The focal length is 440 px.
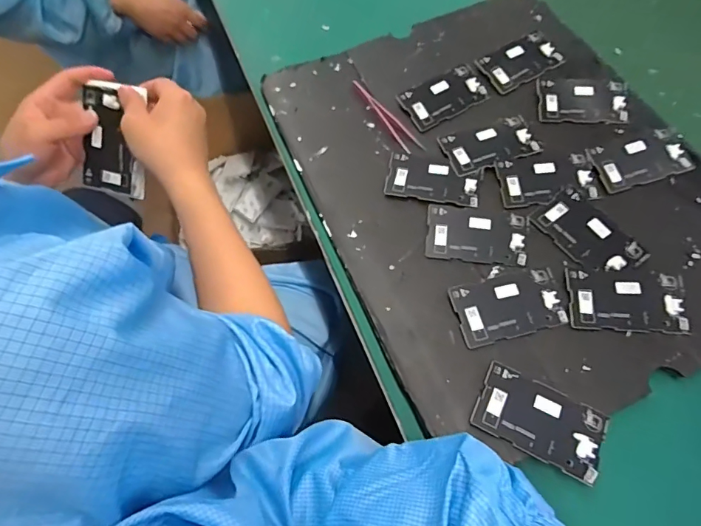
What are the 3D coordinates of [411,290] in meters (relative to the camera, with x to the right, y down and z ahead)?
(0.058, 0.027, 0.422)

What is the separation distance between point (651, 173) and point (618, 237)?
0.094 meters

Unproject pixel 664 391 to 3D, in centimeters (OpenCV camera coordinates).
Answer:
(27.1, 11.1, 38.2)

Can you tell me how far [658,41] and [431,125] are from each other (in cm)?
33.2

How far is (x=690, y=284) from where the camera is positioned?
40.2 cm

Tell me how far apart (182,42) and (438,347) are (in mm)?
774

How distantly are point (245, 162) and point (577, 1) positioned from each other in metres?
0.688

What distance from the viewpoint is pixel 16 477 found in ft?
0.634

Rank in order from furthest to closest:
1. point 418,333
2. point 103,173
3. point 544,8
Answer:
point 544,8 → point 103,173 → point 418,333

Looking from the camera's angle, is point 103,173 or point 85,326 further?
point 103,173

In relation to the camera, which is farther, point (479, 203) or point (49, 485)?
point (479, 203)

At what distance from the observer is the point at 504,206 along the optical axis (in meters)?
0.457

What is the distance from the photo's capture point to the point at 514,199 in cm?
45.8

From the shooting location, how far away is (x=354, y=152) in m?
0.499

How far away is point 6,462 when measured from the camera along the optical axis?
0.188 meters

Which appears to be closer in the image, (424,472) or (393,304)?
(424,472)

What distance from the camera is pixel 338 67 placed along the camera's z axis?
0.557 meters

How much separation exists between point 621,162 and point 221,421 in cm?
46.0

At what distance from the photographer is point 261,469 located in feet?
1.011

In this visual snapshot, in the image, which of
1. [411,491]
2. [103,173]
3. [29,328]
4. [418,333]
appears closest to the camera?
[29,328]

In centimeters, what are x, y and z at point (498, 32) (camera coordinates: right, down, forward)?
(18.6, -28.9, 55.6)

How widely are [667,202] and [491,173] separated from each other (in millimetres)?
175

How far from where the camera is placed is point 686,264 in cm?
41.4
